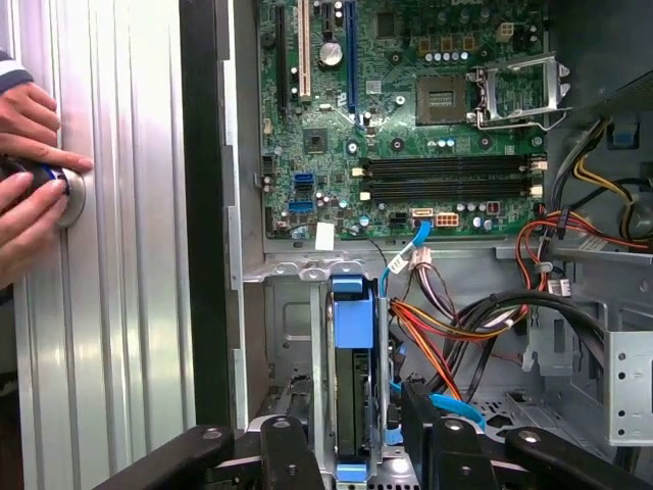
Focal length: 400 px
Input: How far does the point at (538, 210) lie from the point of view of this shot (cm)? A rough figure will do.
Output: 34 cm
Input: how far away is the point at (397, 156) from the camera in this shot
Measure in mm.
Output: 354 mm
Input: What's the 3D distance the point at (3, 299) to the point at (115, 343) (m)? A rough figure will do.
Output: 0.13 m
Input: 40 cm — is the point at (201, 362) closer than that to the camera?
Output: yes
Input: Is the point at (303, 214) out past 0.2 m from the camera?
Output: yes
